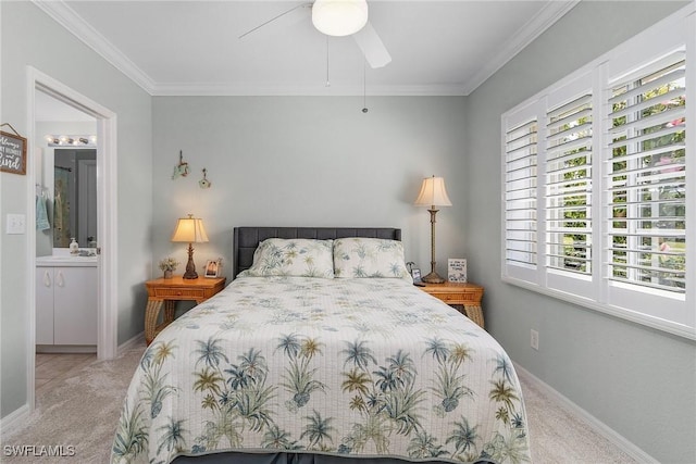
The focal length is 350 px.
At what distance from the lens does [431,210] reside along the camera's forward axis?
3562mm

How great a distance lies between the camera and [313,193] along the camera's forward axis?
3754 mm

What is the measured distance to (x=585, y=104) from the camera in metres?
2.11

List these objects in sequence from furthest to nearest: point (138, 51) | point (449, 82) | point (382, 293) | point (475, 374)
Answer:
point (449, 82) → point (138, 51) → point (382, 293) → point (475, 374)

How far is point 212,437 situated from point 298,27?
2.67m

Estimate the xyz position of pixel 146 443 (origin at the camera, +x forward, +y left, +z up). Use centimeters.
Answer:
(147, 86, -90)

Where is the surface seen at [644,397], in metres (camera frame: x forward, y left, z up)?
(1.74, -1.49, -0.83)

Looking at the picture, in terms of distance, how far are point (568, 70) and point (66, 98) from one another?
3515mm

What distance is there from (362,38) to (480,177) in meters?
1.98

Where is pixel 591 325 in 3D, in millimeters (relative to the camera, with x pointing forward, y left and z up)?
(2076, -1460, -562)

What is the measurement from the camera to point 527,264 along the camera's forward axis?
8.96 feet

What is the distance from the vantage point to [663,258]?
167 cm

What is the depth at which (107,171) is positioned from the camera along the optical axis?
306 cm

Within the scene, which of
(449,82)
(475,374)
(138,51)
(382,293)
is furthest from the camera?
(449,82)

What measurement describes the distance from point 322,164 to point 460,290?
192 cm

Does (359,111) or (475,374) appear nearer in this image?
(475,374)

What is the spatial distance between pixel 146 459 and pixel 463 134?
12.3 ft

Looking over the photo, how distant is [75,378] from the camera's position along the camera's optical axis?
270 cm

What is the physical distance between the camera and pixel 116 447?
1.46m

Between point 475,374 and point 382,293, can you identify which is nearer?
point 475,374

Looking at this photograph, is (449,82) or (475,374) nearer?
(475,374)

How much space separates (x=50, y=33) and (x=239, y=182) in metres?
1.82

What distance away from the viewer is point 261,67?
10.8 ft
